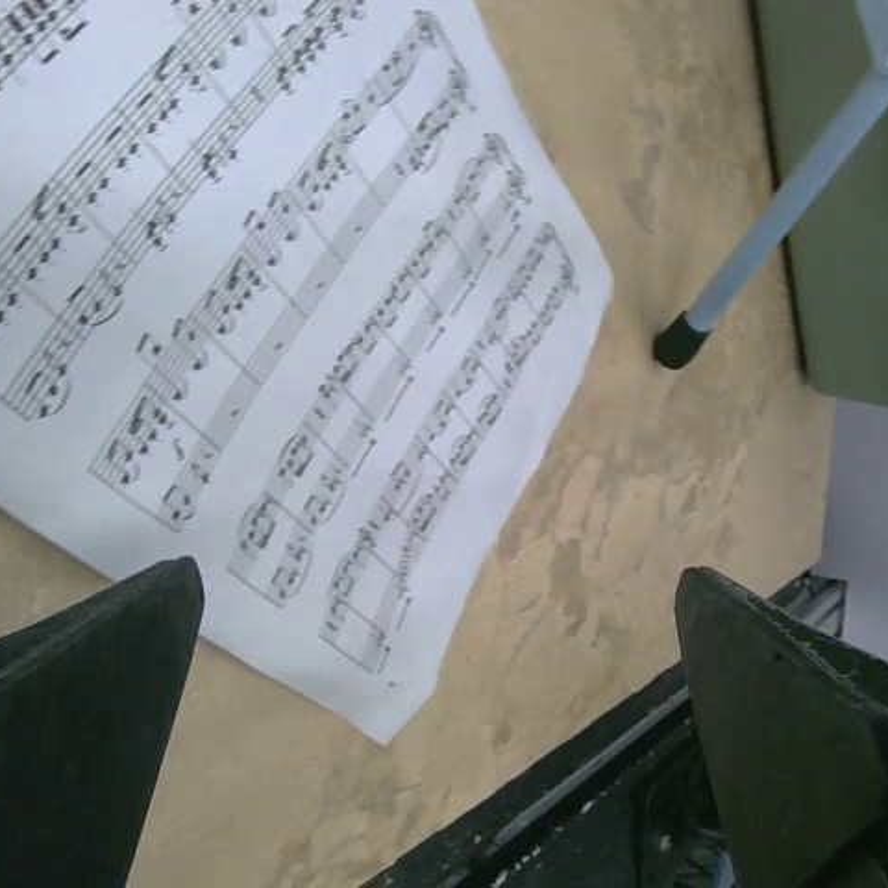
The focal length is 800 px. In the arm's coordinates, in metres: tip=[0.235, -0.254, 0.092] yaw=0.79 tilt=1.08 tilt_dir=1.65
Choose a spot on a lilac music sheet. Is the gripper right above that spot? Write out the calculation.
Lilac music sheet: pixel (163, 245)
Going straight down, the gripper lands at: (187, 520)
Gap right in the picture ≈ -0.006 m
Gap up in the picture ≈ 0.067 m
Picture right, in the arm's axes = (cos(yaw), sin(yaw)) = (cos(0.79), sin(0.79)) = (0.704, 0.710)
Picture up, in the arm's axes = (-sin(yaw), cos(yaw)) = (-0.710, 0.704)
Move = gap right · picture right + gap up · picture up = -0.006 · (0.704, 0.710) + 0.067 · (-0.710, 0.704) = (-0.052, 0.043) m
New position = tip + move = (0.235, -0.254) + (-0.052, 0.043) = (0.183, -0.211) m
Length of the move = √((-0.052)² + 0.043²) = 0.067 m
Lined up (within 0.02 m)? 0.067 ≥ 0.02, so no
